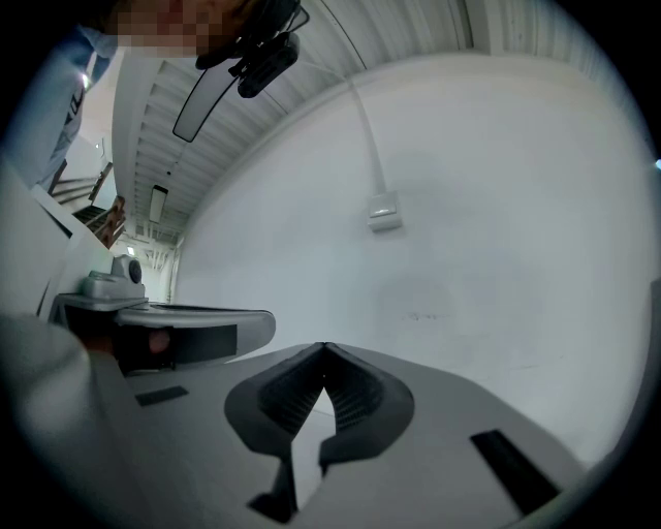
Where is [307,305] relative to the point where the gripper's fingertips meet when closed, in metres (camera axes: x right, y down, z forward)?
(-0.061, 0.072, 0.360)

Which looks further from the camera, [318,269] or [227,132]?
[227,132]

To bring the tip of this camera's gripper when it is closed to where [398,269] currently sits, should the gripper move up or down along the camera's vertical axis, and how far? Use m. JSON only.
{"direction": "up", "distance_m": 0.042}

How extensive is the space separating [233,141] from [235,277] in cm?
145.2

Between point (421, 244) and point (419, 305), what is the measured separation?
0.14 m

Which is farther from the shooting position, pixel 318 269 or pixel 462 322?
pixel 318 269

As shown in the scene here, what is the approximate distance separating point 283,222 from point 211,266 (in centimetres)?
79.9

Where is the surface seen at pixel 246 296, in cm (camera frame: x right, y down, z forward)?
(-37.7, 14.4, 65.4)

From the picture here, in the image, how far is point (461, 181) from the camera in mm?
301

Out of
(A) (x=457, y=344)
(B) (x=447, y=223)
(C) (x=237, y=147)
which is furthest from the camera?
(C) (x=237, y=147)

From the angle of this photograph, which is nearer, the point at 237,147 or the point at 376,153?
the point at 376,153

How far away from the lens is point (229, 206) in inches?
40.58

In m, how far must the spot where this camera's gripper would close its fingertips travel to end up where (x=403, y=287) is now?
0.29

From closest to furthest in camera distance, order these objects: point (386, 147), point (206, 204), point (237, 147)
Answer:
point (386, 147) < point (237, 147) < point (206, 204)

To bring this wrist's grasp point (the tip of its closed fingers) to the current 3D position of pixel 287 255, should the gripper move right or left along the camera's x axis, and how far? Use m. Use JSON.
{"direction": "left", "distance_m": 0.145}

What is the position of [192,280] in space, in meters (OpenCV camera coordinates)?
(-1.345, 0.158, 1.245)

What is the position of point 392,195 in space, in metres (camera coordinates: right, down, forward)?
(0.154, -0.167, 0.346)

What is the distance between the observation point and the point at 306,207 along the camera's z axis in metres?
0.56

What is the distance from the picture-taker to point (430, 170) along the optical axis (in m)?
0.35

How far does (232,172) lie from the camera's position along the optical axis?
4.157 feet

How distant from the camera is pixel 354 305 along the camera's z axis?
0.39 meters

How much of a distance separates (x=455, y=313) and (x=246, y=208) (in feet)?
3.46

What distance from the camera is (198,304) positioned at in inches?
40.52

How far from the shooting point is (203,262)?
1107 mm

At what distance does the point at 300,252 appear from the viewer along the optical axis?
526 mm

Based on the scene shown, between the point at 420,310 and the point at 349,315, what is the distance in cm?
17.3

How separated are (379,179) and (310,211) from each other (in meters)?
0.26
